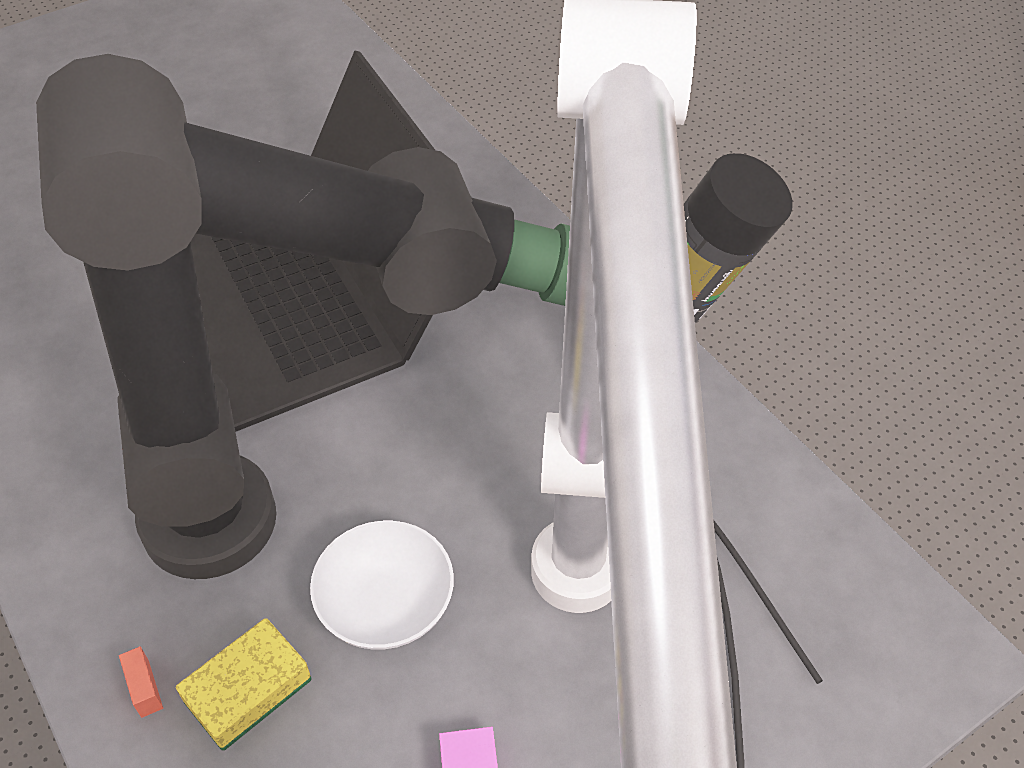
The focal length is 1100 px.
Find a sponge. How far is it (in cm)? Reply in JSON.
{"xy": [244, 683], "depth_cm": 94.4}
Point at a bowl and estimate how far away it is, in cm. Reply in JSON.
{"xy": [382, 584], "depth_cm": 103.8}
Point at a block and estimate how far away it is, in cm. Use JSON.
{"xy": [140, 682], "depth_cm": 95.0}
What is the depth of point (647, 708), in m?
0.48
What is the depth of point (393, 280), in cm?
91.7
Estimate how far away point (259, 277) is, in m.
1.28
